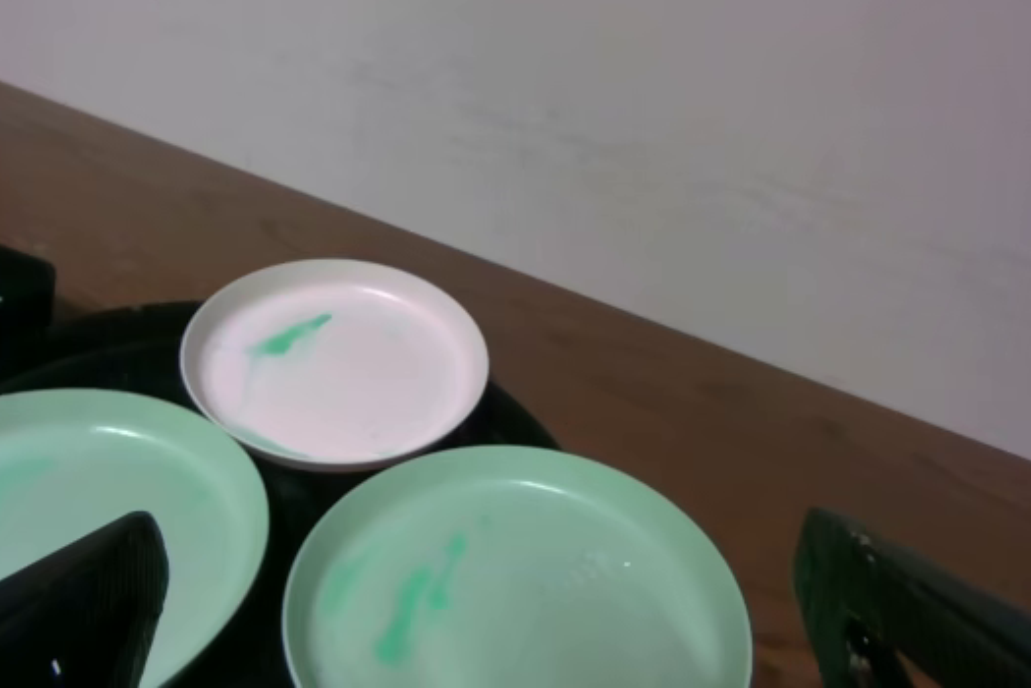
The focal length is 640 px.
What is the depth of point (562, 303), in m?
0.59
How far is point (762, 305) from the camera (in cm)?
55.7
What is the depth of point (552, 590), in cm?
29.5
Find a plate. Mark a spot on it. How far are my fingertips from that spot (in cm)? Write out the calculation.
Where the fingertips would meet: at (466, 565), depth ≈ 9.5 cm
Plate: at (501, 569), depth ≈ 29.9 cm
Ahead = object depth - fingertip depth = 29.9 - 9.5 = 20.4 cm
Right of the fingertips ≈ 1.6 cm
Down from the fingertips ≈ 7.7 cm
Total distance = √(ahead² + right² + down²) = √(20.4² + 1.6² + 7.7²) = 21.9 cm
